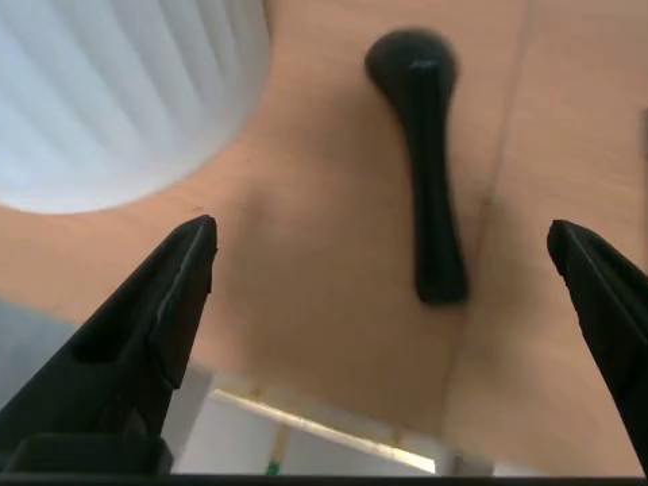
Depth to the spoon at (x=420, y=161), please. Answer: Around 183 mm.
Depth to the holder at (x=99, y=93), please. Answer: Around 137 mm.
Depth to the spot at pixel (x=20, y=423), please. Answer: Around 67 mm.
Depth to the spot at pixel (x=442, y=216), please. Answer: Around 177 mm.
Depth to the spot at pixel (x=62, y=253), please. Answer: Around 189 mm.
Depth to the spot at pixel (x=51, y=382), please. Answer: Around 73 mm.
